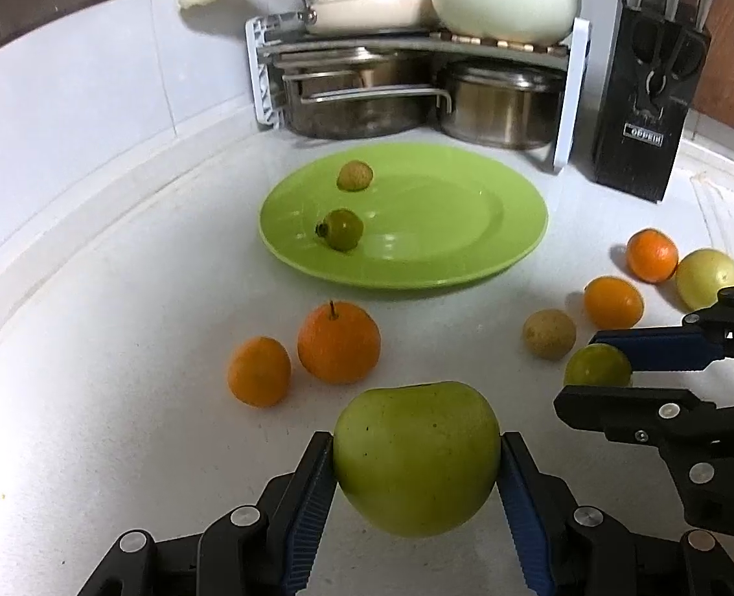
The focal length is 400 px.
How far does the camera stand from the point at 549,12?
0.900ft

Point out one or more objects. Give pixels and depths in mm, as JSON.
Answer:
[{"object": "knife block", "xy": [648, 120], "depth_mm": 291}, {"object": "plate", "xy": [486, 224], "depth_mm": 287}, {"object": "tabletop", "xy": [97, 289], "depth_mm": 286}, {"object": "apple", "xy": [418, 457], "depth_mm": 91}]

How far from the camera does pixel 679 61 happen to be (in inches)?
8.79

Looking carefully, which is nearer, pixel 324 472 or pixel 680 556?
pixel 680 556

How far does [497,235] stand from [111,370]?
0.276 meters

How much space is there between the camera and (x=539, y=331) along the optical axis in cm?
18.8

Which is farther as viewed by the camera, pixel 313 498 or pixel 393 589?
pixel 393 589

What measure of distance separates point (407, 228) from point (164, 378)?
0.194 m

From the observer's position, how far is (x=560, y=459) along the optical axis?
154 millimetres

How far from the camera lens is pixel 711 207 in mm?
331

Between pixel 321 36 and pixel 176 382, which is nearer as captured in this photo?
pixel 176 382

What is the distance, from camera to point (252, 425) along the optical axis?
18.3cm

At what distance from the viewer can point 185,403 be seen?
0.642ft

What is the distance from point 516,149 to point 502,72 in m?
0.097

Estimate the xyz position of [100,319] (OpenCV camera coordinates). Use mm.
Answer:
(-205, 10, 257)

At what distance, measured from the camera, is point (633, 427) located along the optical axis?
3.89 inches

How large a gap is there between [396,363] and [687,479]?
0.497 ft

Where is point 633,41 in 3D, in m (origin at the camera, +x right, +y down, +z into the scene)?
(0.223, -0.240, 0.241)
